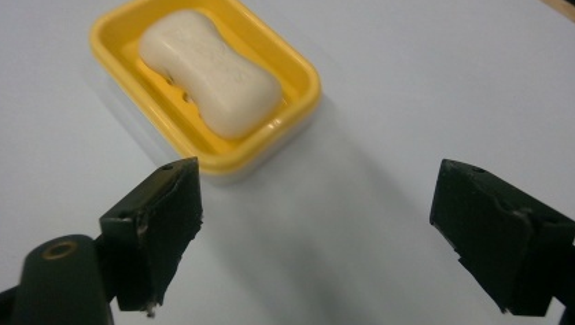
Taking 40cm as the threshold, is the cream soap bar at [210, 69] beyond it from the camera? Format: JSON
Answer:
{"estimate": false}
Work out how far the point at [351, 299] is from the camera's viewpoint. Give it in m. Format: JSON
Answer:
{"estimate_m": 0.168}
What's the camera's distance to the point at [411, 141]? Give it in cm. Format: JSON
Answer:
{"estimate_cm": 21.0}
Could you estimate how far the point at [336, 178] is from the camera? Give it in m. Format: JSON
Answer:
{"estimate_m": 0.195}
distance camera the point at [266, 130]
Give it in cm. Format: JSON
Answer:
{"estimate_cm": 16.1}
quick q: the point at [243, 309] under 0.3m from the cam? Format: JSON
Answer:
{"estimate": true}
